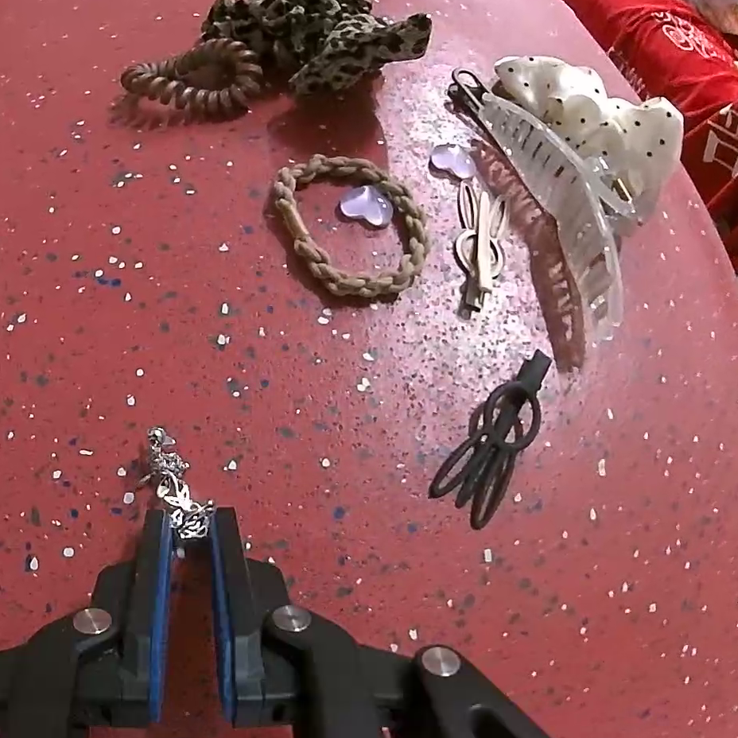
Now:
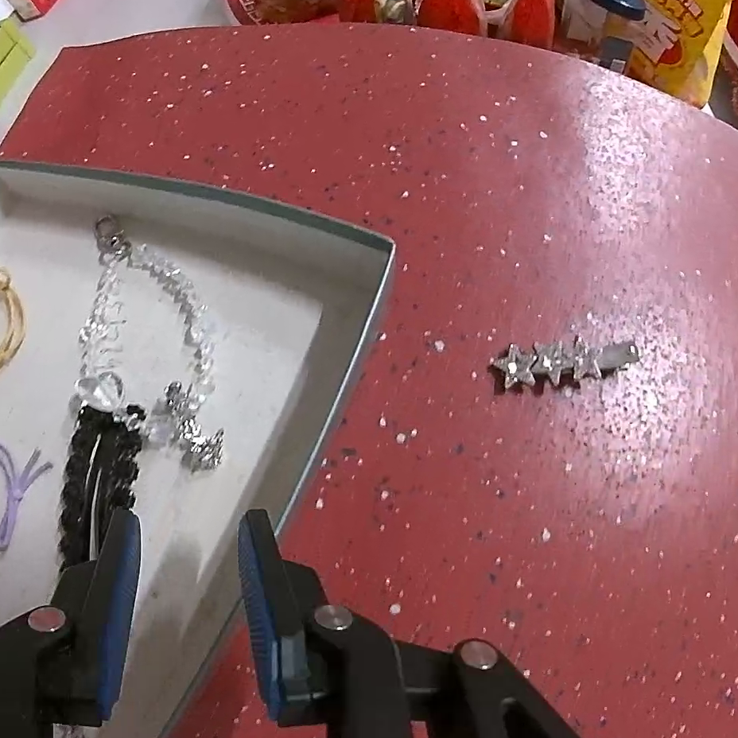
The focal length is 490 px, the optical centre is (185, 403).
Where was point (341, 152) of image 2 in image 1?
out of view
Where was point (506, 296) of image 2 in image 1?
out of view
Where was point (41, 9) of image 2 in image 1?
out of view
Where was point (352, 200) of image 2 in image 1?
out of view
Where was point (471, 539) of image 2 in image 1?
out of view
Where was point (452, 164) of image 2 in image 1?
out of view
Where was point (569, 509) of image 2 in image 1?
out of view
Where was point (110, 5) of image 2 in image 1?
out of view
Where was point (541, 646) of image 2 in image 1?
out of view
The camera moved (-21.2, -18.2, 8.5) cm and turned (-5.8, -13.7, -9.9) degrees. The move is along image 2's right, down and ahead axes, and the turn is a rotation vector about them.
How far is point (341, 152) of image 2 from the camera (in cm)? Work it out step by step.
Match in image 1: out of view, so can't triangulate
Depth ≈ 19.1 cm
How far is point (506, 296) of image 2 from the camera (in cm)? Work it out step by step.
Match in image 1: out of view, so can't triangulate
Depth ≈ 15.4 cm
